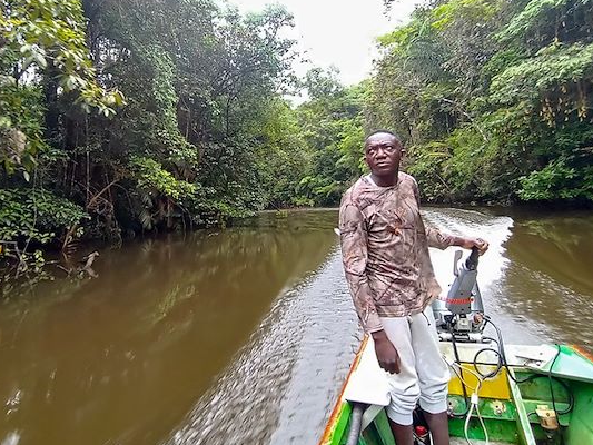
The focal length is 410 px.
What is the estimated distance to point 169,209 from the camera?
39.8ft

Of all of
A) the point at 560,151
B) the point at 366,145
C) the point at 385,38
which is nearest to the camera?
the point at 366,145

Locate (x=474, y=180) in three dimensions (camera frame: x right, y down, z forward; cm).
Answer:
(721, -177, 1782)

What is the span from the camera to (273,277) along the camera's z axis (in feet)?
24.9

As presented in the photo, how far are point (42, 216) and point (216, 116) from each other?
309 inches

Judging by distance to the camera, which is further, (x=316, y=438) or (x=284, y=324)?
(x=284, y=324)

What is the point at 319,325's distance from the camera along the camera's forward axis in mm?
5137

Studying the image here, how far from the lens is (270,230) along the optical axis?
14.5 m

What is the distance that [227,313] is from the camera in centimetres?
553

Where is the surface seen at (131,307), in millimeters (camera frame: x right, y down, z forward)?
(-2269, 1162, 5565)

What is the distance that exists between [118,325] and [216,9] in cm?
1031

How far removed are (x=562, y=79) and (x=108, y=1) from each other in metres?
9.68

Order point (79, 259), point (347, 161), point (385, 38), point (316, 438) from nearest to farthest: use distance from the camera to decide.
point (316, 438), point (79, 259), point (385, 38), point (347, 161)

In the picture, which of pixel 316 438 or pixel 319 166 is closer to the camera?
pixel 316 438

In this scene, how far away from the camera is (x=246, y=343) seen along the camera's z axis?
4.56 meters

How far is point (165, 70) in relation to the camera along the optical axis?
8.52 meters

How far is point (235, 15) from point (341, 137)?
1937 cm

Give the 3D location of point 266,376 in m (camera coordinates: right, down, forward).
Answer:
(-0.29, 1.38, 3.85)

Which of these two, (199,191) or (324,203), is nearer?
(199,191)

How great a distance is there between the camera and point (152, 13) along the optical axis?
831 centimetres

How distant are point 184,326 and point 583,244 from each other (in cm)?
757

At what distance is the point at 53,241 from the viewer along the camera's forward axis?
8545 mm

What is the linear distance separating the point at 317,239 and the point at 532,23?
25.9 feet
